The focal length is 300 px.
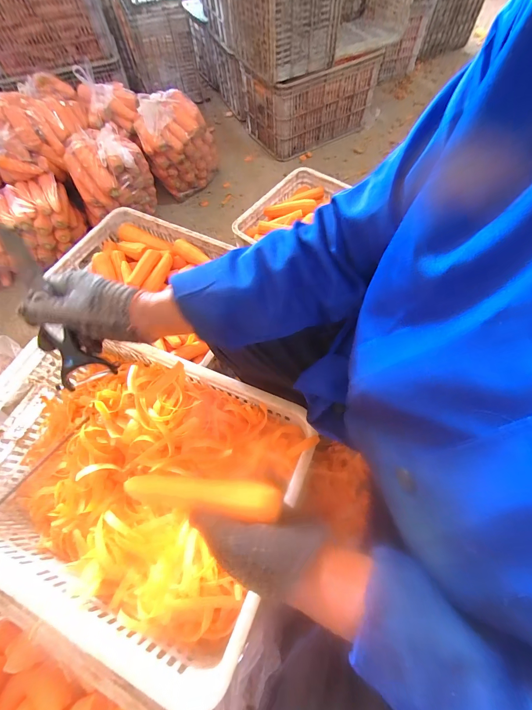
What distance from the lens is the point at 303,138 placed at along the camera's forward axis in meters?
1.38

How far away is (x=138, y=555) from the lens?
523 mm

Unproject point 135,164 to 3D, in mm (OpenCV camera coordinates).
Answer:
(-464, -675, 1073)

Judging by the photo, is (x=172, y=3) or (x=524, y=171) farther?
(x=172, y=3)

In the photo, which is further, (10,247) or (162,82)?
(162,82)

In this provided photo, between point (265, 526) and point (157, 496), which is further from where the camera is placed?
point (157, 496)

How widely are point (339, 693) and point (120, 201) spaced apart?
1354mm

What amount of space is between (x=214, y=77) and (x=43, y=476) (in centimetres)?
222.7

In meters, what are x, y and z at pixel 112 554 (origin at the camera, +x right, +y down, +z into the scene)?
(-0.264, 0.342, 0.517)

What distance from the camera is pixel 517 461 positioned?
17.8 centimetres

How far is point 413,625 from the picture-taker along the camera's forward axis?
23.7 cm

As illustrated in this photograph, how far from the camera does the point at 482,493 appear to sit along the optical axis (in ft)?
0.65

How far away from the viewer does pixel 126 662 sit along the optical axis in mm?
407

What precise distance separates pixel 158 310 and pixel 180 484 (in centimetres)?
19.0

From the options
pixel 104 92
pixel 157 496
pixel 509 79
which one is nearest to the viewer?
pixel 509 79

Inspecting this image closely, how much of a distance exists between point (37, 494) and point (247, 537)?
0.57 metres

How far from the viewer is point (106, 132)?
1.00 metres

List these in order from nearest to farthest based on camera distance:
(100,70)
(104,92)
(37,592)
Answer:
(37,592)
(104,92)
(100,70)

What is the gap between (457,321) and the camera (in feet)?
0.65

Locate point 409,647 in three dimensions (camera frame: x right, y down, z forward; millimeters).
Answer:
(110, 224, 232)

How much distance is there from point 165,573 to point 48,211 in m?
1.17

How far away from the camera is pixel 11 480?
0.68m

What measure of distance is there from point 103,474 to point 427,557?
581mm
